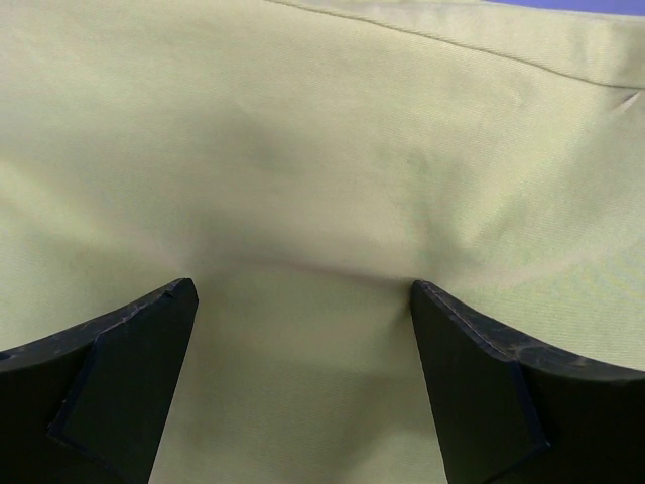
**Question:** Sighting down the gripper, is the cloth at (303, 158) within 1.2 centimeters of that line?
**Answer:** No.

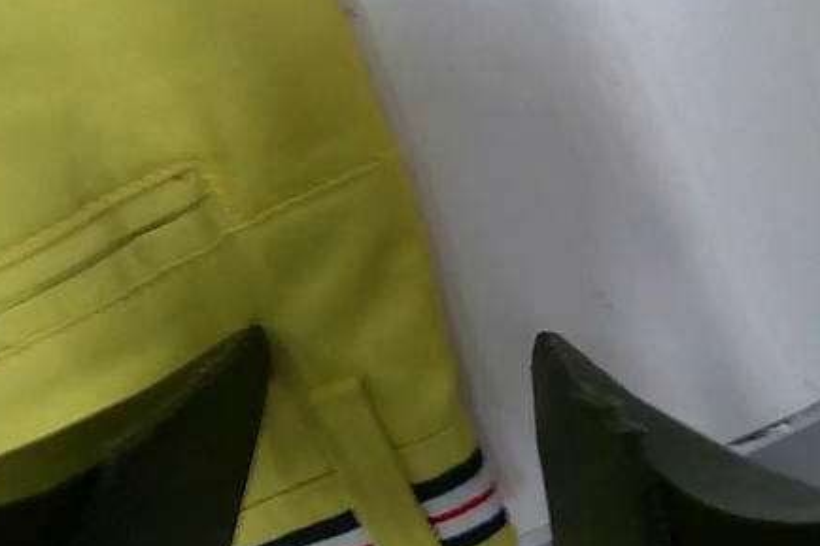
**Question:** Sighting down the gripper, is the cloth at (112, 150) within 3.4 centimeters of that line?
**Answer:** No.

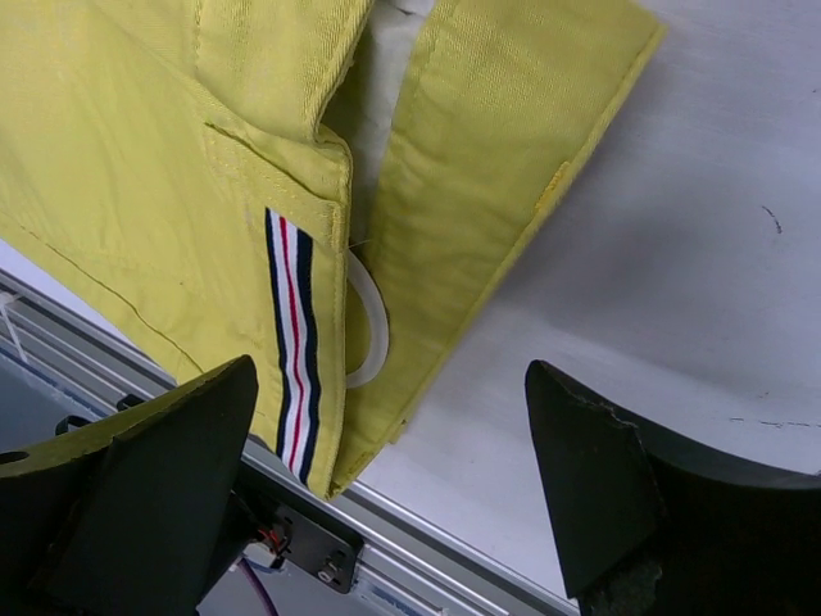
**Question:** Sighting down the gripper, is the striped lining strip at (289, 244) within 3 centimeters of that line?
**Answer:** No.

